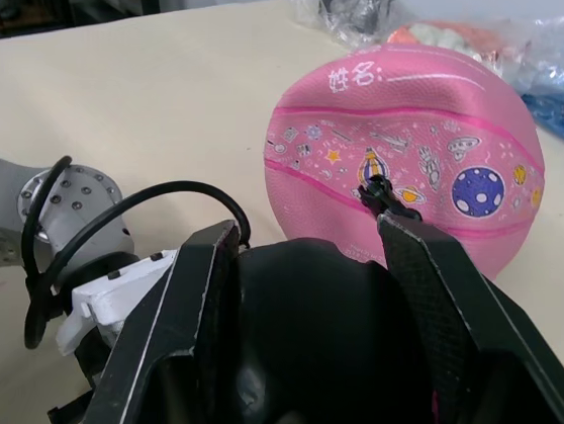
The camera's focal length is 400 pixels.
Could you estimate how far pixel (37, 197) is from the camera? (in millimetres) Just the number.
210

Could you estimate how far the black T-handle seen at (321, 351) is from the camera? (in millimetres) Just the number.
68

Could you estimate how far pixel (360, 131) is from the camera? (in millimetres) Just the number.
251

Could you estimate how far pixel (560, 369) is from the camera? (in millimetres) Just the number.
58

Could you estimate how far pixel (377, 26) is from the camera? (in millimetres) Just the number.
666

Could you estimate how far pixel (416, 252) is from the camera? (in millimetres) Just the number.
75

